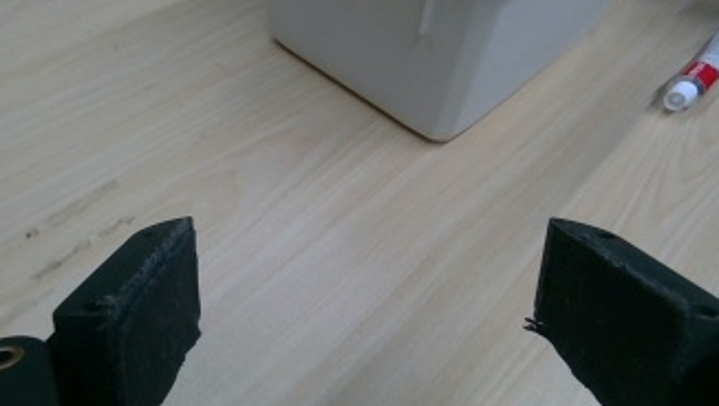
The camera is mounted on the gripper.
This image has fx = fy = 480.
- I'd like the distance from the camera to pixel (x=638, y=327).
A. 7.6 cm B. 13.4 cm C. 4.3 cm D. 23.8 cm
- A
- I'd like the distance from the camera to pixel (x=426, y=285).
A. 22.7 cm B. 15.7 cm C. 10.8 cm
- A
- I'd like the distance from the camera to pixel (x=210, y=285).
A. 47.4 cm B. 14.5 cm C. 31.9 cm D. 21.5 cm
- D
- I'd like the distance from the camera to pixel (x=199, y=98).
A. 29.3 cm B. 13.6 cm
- A
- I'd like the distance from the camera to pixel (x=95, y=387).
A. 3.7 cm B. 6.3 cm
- B
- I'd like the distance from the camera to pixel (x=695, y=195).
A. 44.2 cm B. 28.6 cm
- B
